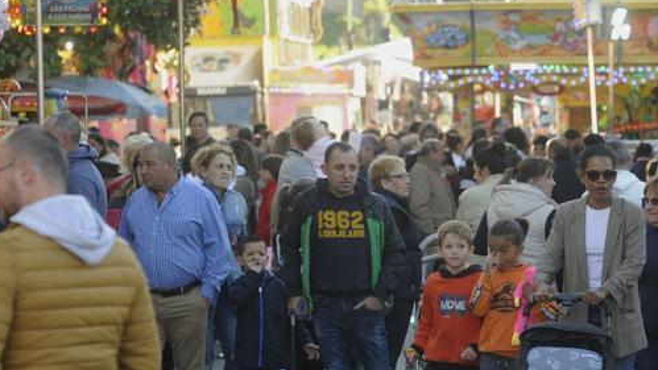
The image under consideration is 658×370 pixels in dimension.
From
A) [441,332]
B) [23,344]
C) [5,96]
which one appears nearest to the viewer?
[23,344]

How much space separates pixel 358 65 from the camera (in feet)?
149

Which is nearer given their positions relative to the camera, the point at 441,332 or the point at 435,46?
the point at 441,332

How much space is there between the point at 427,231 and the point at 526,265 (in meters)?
4.79

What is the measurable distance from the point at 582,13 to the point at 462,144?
7255mm

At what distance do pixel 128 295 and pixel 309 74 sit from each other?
4021cm

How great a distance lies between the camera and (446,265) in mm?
10160

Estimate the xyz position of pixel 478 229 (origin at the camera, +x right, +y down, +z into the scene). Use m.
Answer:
(0.97, 0.29, 12.60)

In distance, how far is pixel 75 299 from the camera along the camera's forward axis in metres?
5.62

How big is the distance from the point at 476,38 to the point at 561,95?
3125 millimetres

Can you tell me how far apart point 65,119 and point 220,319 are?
2307 mm

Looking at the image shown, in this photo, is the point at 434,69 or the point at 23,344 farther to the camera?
the point at 434,69

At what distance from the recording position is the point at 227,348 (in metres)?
11.9

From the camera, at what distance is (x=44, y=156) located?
5712 millimetres

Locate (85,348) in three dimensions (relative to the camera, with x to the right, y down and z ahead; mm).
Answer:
(-712, 477, 5651)

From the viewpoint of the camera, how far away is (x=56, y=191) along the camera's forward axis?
5.71 meters

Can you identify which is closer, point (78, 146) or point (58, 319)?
point (58, 319)

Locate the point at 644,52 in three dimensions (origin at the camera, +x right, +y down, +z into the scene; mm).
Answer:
(6322, -2671, 38655)

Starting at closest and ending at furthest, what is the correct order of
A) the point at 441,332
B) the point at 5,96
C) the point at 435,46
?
1. the point at 441,332
2. the point at 5,96
3. the point at 435,46

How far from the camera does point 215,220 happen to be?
11.0 meters

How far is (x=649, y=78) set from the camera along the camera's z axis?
38792 mm

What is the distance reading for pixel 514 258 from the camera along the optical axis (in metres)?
9.85

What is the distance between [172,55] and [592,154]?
33.4m
